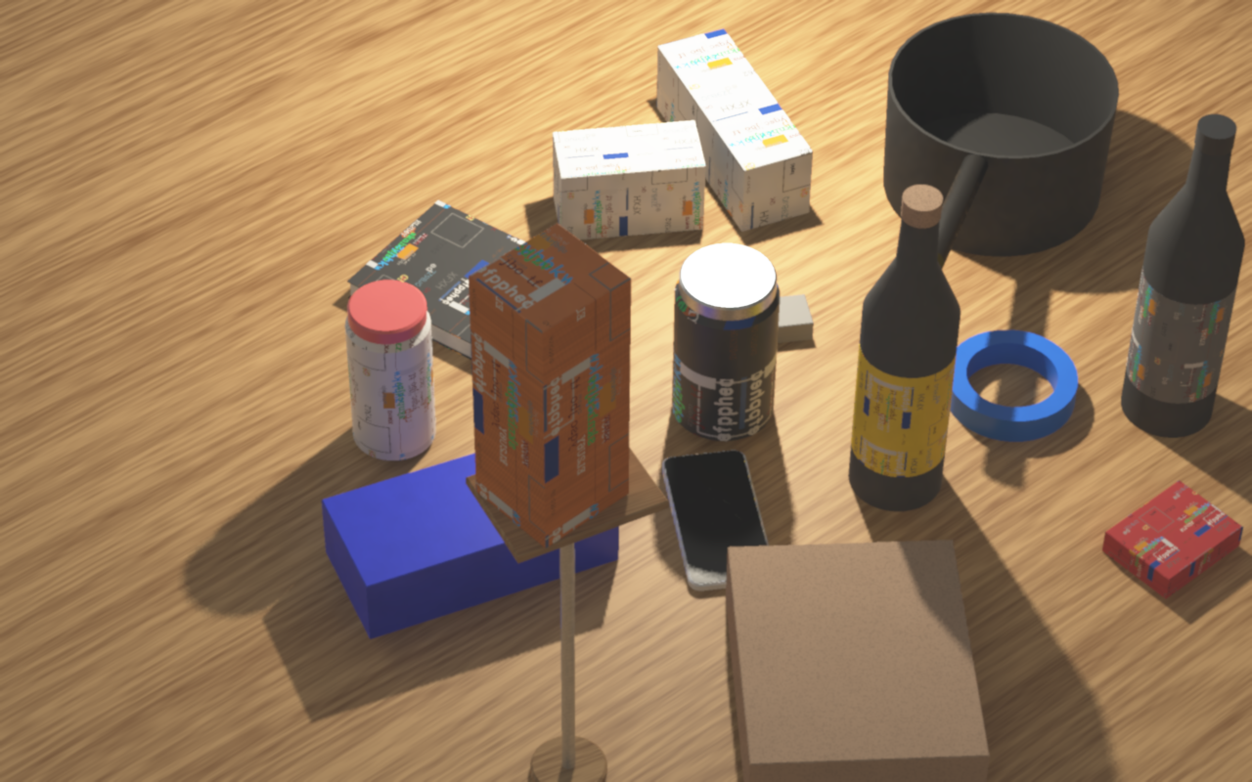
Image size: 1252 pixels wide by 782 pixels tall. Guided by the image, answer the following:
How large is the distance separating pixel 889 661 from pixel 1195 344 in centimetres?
39.4

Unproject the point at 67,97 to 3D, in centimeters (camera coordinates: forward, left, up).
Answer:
(290.1, 51.2, 26.9)

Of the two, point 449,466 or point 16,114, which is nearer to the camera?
point 449,466

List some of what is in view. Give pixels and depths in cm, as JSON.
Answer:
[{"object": "phone", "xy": [712, 512], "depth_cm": 252.6}]

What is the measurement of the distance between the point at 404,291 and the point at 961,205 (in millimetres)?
470

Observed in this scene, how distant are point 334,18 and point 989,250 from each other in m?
0.677

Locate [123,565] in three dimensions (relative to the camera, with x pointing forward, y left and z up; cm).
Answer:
(249.2, 39.5, -13.7)

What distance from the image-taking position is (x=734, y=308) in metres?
2.488

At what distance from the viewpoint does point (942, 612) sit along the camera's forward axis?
238.3cm

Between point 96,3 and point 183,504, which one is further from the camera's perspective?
point 96,3

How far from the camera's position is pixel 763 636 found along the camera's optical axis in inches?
93.09

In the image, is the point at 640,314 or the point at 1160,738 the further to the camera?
the point at 640,314

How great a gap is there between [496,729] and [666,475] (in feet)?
0.947

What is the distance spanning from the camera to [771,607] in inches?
93.91

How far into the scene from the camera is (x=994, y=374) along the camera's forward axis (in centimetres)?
265.2

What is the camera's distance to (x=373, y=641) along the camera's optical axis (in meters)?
2.438

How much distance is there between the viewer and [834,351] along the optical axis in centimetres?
267.1

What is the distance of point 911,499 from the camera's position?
253.2 cm
